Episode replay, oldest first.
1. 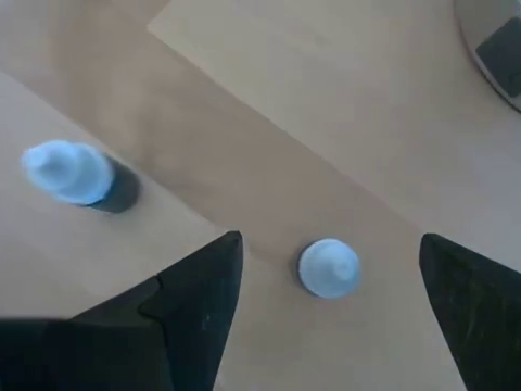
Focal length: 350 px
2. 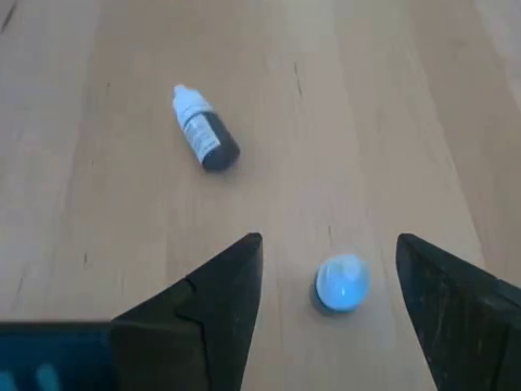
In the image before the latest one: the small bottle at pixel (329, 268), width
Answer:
2.5 centimeters
